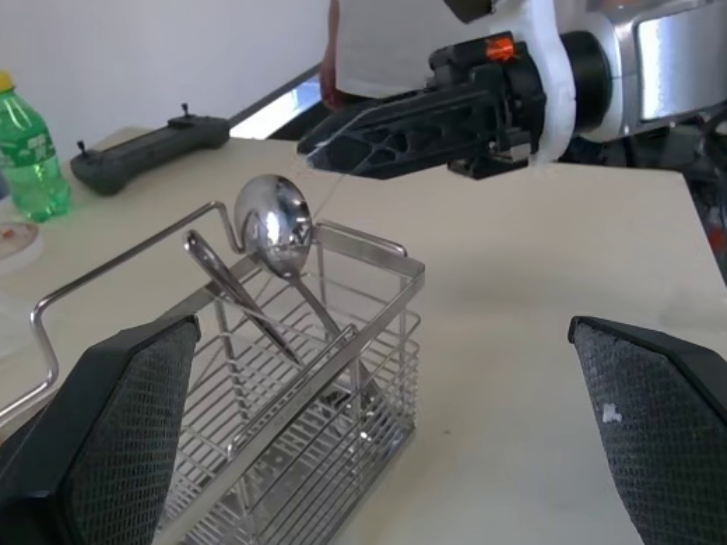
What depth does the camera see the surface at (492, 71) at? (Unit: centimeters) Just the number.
22.7
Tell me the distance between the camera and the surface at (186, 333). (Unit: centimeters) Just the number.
9.4
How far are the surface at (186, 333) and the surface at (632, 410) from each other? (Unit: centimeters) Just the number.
7.2
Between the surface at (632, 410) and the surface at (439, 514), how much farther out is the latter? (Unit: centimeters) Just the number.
22.0
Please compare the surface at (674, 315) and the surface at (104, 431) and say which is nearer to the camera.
surface at (104, 431)
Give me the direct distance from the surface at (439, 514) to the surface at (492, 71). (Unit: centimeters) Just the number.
22.9
